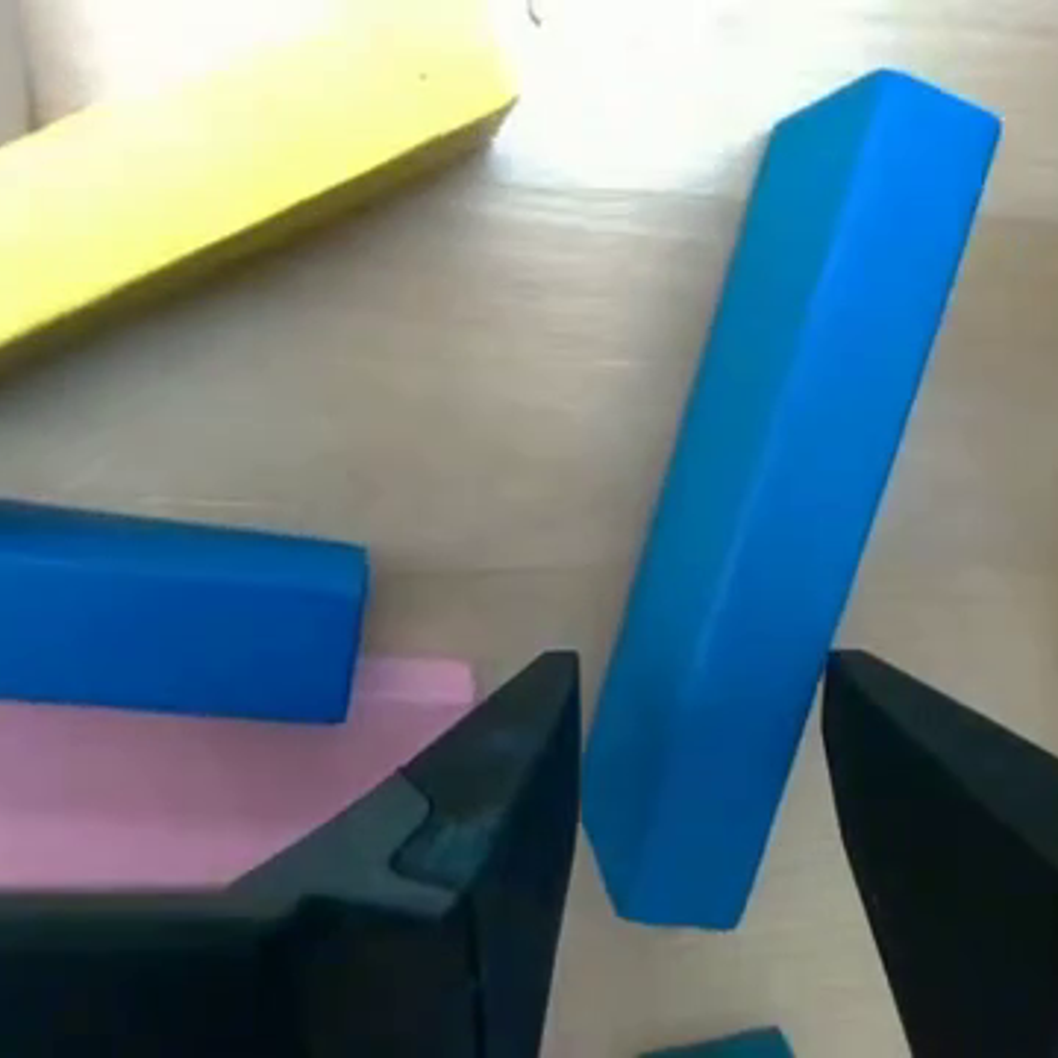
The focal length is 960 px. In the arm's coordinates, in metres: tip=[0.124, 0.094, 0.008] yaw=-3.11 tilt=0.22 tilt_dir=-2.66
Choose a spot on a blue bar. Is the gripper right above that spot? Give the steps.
Blue bar: pixel (783, 483)
Going straight down, the gripper lands at: (717, 685)
Error right in the picture ≈ 0.005 m
Error up in the picture ≈ 0.025 m
Picture right, in the arm's axes = (cos(yaw), sin(yaw)) = (cos(-3.11), sin(-3.11)) = (-1.000, -0.032)
Picture up, in the arm's axes = (-sin(yaw), cos(yaw)) = (0.032, -1.000)
Move = error right × picture right + error up × picture up = 0.005 × (-1.000, -0.032) + 0.025 × (0.032, -1.000) = (-0.004, -0.025) m
New position = tip + move = (0.124, 0.094) + (-0.004, -0.025) = (0.120, 0.069) m
Length of the move = √((-0.004)² + (-0.025)²) = 0.025 m
Lined up (within 0.02 m)? 0.025 ≥ 0.02, so no
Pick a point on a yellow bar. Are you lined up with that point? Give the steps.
Yellow bar: pixel (101, 216)
Going straight down, the gripper lands at: (717, 685)
Error right in the picture ≈ -0.057 m
Error up in the picture ≈ 0.050 m
Picture right, in the arm's axes = (cos(yaw), sin(yaw)) = (cos(-3.11), sin(-3.11)) = (-1.000, -0.032)
Picture up, in the arm's axes = (-sin(yaw), cos(yaw)) = (0.032, -1.000)
Move = error right × picture right + error up × picture up = -0.057 × (-1.000, -0.032) + 0.050 × (0.032, -1.000) = (0.059, -0.048) m
New position = tip + move = (0.124, 0.094) + (0.059, -0.048) = (0.183, 0.046) m
Length of the move = √(0.059² + (-0.048)²) = 0.076 m
Lined up (within 0.02 m)? 0.076 ≥ 0.02, so no
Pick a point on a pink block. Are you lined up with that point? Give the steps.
Pink block: pixel (13, 809)
Going straight down, the gripper lands at: (717, 685)
Error right in the picture ≈ -0.075 m
Error up in the picture ≈ -0.009 m
Picture right, in the arm's axes = (cos(yaw), sin(yaw)) = (cos(-3.11), sin(-3.11)) = (-1.000, -0.032)
Picture up, in the arm's axes = (-sin(yaw), cos(yaw)) = (0.032, -1.000)
Move = error right × picture right + error up × picture up = -0.075 × (-1.000, -0.032) + (-0.009) × (0.032, -1.000) = (0.075, 0.011) m
New position = tip + move = (0.124, 0.094) + (0.075, 0.011) = (0.199, 0.105) m
Length of the move = √(0.075² + 0.011²) = 0.076 m
Lined up (within 0.02 m)? 0.076 ≥ 0.02, so no
